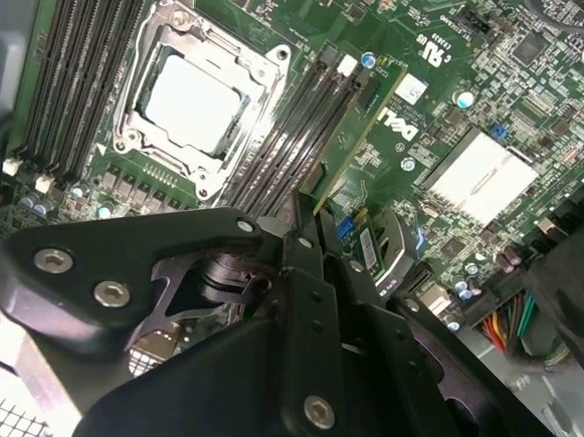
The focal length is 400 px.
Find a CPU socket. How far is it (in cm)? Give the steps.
Location: (200, 92)
Endpoints: (129, 76), (266, 132)
Apparent span = √((266 - 129)² + (132 - 76)²) = 148 px
True span ≈ 8.0 cm
Distance = focal length × true span / apparent span = 400 × 8.0 / 148 = 21.6 cm
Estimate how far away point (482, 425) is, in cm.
9.1
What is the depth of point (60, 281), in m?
0.07
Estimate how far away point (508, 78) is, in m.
0.20
